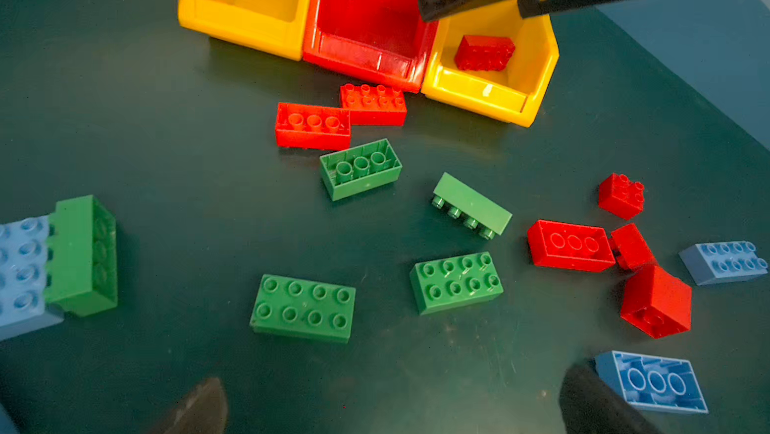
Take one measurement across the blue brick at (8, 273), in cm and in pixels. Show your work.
Real size ≈ 6.3 cm
Endpoints: (1, 224), (18, 334)
Apparent size = √((18 − 1)² + (334 − 224)²) = 111 px
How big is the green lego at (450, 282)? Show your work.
Real size ≈ 6.5 cm
Endpoints: (414, 290), (497, 272)
Apparent size = √((497 − 414)² + (290 − 272)²) = 85 px
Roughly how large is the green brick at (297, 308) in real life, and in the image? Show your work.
Real size ≈ 6.2 cm
Endpoints: (255, 302), (352, 317)
Apparent size = √((352 − 255)² + (317 − 302)²) = 98 px
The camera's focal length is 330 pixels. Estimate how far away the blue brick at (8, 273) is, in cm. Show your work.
Distance = focal length × real size ÷ apparent size = 330 × 6.3 ÷ 111 = 18.7 cm
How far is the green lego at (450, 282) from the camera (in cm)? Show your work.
Distance = focal length × real size ÷ apparent size = 330 × 6.5 ÷ 85 = 25.2 cm
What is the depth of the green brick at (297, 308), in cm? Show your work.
Distance = focal length × real size ÷ apparent size = 330 × 6.2 ÷ 98 = 20.9 cm
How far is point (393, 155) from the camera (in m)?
0.293
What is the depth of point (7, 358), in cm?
19.0
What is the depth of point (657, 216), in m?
0.353
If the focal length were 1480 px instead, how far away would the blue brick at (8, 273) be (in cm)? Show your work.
Distance = focal length × real size ÷ apparent size = 1480 × 6.3 ÷ 111 = 84.0 cm
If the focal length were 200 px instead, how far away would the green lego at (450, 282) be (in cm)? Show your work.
Distance = focal length × real size ÷ apparent size = 200 × 6.5 ÷ 85 = 15.3 cm
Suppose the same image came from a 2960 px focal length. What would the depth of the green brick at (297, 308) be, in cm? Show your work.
Distance = focal length × real size ÷ apparent size = 2960 × 6.2 ÷ 98 = 187.3 cm
